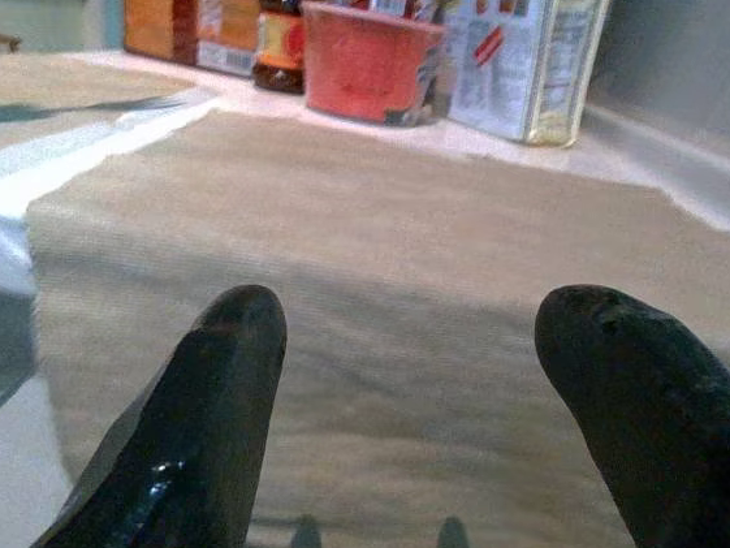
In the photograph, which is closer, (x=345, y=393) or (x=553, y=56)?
(x=345, y=393)

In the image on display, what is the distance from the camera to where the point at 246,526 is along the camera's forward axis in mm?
76

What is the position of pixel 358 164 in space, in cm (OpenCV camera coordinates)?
(-0.4, -6.4, 30.4)

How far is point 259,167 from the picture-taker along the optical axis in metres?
0.27

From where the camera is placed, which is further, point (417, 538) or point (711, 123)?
point (711, 123)

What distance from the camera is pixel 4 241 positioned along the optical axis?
184 millimetres

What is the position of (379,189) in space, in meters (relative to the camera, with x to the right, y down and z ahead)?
(0.007, -0.044, 0.269)

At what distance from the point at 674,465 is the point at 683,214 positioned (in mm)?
324

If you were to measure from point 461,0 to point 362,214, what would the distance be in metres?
0.37

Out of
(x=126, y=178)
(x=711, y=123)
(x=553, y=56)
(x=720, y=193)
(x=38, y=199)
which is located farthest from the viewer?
(x=553, y=56)

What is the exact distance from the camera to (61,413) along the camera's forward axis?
0.21 meters

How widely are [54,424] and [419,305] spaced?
0.16m

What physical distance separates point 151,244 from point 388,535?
16.4 centimetres

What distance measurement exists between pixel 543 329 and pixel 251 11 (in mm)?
542

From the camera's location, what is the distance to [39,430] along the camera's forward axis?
0.24 meters

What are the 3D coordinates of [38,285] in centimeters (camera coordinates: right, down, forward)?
(-11.7, 0.4, 18.7)

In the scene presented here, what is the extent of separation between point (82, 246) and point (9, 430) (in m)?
0.12

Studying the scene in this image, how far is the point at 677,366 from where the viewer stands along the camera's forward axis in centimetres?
6.7

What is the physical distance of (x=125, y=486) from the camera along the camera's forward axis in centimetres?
5.4

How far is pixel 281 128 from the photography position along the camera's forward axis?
1.178 ft

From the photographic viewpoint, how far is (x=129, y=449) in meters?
0.06

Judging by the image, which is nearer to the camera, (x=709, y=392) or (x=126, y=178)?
(x=709, y=392)

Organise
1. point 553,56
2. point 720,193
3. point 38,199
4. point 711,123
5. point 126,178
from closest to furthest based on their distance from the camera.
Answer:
point 38,199 < point 126,178 < point 720,193 < point 711,123 < point 553,56
